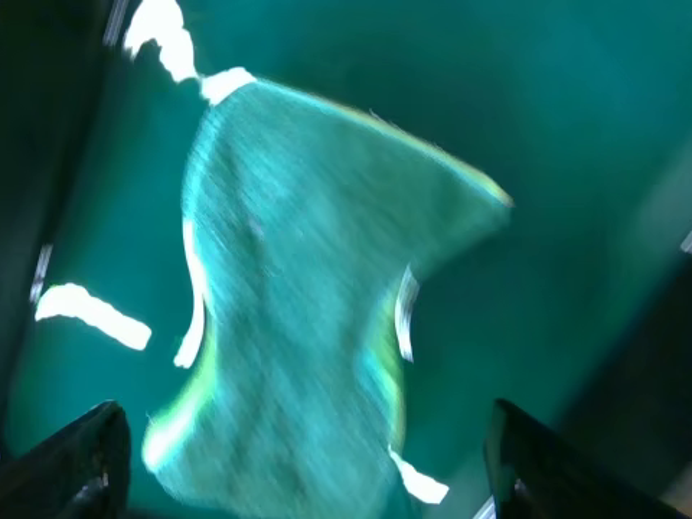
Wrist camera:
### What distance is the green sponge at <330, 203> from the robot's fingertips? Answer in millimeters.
47 mm.

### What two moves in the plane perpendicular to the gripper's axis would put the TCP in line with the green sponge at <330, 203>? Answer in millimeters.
Right: 6 mm / up: 38 mm.

